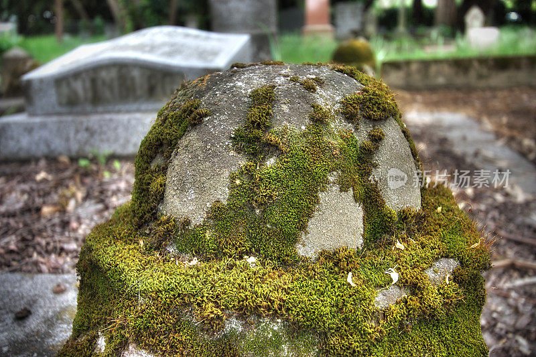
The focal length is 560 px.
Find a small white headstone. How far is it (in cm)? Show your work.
Pixel: (131, 70)
Opposite edges: (25, 94), (248, 42)
Size in pixels = √((248 − 25)² + (94 − 42)²) = 229 px
True size ≈ 47.2 cm
Depth = focal length × true size / size in pixels = 560 × 47.2 / 229 = 115.4 cm
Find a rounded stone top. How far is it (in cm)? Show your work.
Pixel: (287, 159)
Opposite edges: (143, 147), (416, 163)
Size in pixels = √((416 − 143)² + (163 − 147)²) = 273 px
True size ≈ 23.0 cm
Depth = focal length × true size / size in pixels = 560 × 23.0 / 273 = 47.2 cm
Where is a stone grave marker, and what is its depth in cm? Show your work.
Pixel: (281, 229)
Opposite edges: (86, 239), (475, 229)
Size in pixels = √((475 − 86)² + (239 − 229)²) = 389 px
True size ≈ 32.0 cm
Depth = focal length × true size / size in pixels = 560 × 32.0 / 389 = 46.1 cm
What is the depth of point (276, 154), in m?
0.461
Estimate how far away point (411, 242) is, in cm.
47.9
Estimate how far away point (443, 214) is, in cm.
51.7
